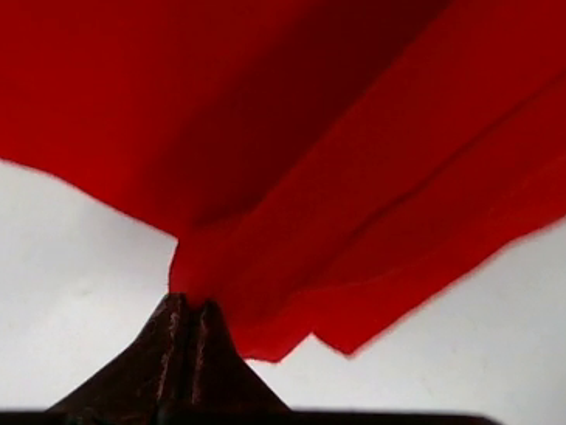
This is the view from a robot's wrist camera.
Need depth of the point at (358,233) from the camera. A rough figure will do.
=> 6 in.
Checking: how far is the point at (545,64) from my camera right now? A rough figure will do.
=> 6 in.
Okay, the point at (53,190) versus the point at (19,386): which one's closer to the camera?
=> The point at (53,190).
